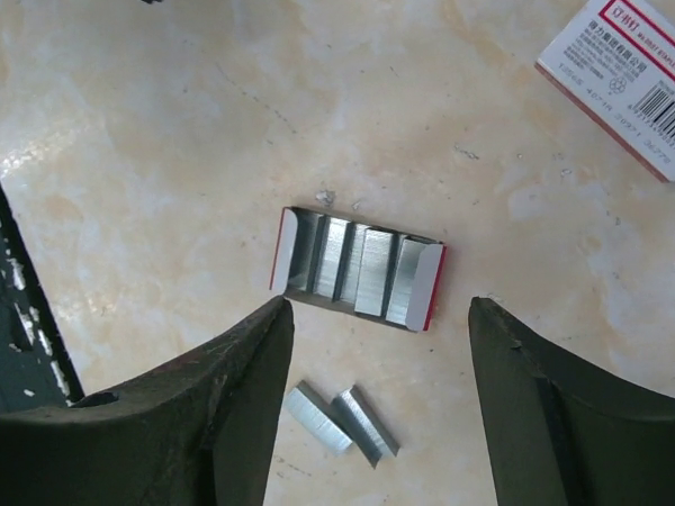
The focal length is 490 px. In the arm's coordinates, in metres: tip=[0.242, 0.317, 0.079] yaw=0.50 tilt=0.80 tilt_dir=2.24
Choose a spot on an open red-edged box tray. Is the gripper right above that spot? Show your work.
Open red-edged box tray: pixel (358, 271)
Where the gripper would land: (408, 278)
Error right in the picture ~ -0.023 m
Error up in the picture ~ 0.001 m
Picture right, in the arm's axes = (cos(yaw), sin(yaw)) = (cos(0.50), sin(0.50)) = (0.878, 0.479)
Picture up, in the arm's axes = (-sin(yaw), cos(yaw)) = (-0.479, 0.878)
Move = error right * picture right + error up * picture up = -0.023 * (0.878, 0.479) + 0.001 * (-0.479, 0.878) = (-0.021, -0.010) m
New position = tip + move = (0.242, 0.317) + (-0.021, -0.010) = (0.221, 0.307) m
Distance to move = sqrt((-0.021)**2 + (-0.010)**2) = 0.023 m
Lined up (within 0.02 m)? 0.023 >= 0.02, so no
